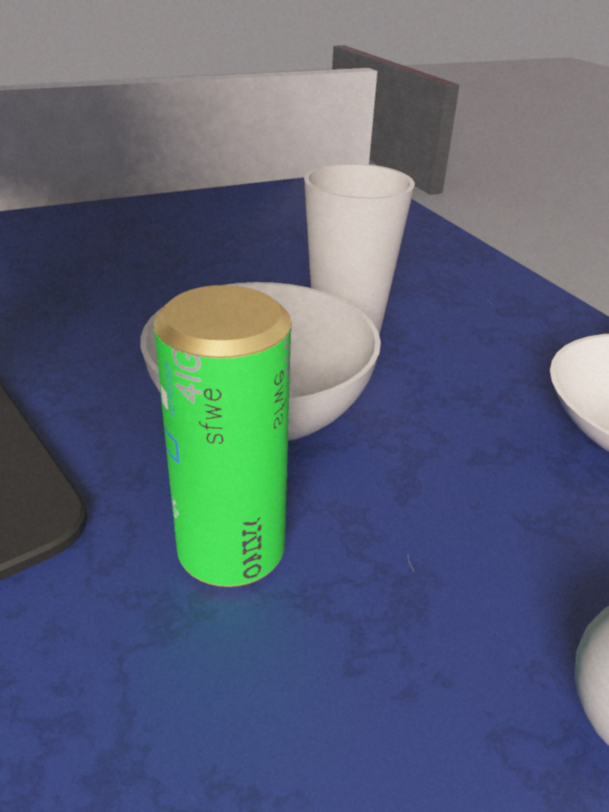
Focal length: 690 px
Prompt: Figure out the length of the can.
Response: 0.138 m

Prompt: Does the can have a width larger than 0.04 m?
Response: yes

Prompt: Please give distance of the cup at (356, 231) from the can at (226, 429).
Response: 0.232 m

Prompt: How far into the scene is the can, counting from the camera?
Response: 0.265 m

